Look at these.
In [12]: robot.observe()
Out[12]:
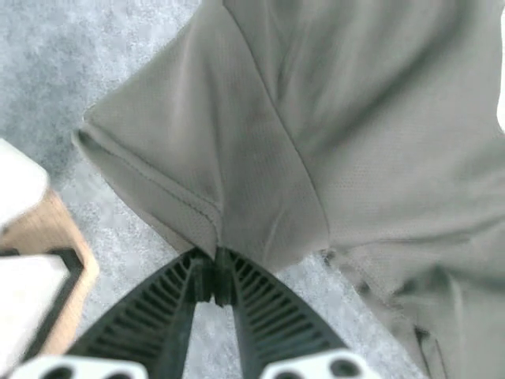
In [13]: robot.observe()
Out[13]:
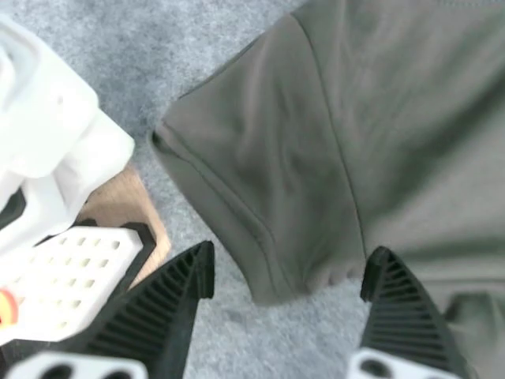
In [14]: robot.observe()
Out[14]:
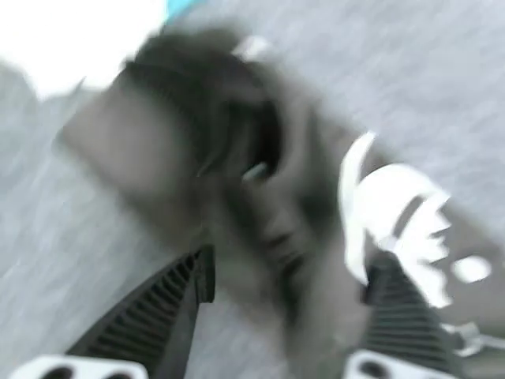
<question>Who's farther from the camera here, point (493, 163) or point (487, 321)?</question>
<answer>Point (493, 163)</answer>
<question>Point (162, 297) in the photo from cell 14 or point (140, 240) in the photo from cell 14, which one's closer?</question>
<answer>Point (162, 297) in the photo from cell 14</answer>
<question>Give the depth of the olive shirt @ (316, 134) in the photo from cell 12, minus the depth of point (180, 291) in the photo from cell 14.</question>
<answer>65 mm</answer>
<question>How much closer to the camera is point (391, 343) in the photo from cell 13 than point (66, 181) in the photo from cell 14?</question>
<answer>116 mm</answer>
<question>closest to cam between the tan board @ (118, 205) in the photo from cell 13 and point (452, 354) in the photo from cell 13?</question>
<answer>Point (452, 354) in the photo from cell 13</answer>
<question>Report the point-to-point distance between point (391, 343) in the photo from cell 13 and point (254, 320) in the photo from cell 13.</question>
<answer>Approximately 106 mm</answer>
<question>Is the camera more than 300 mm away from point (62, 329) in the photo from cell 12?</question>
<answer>No</answer>
